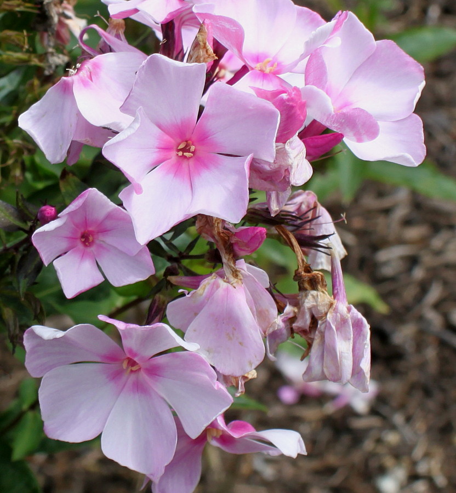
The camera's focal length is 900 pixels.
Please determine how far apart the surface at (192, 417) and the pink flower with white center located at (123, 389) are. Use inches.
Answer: They're about 0.5 in apart.
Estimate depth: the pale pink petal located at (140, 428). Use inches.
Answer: It's about 5.1 in away.
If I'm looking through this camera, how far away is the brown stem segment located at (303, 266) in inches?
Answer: Its depth is about 5.3 in.
